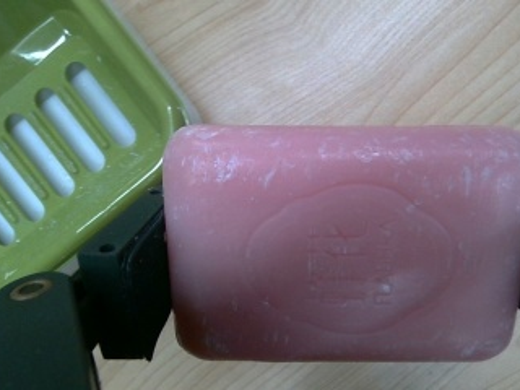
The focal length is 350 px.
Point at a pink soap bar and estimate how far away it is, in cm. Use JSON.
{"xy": [350, 244], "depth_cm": 6.9}
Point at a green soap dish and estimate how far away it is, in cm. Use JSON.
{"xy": [46, 153], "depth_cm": 15.2}
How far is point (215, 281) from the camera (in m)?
0.073
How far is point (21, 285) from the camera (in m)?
0.065
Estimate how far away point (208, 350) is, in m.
0.077
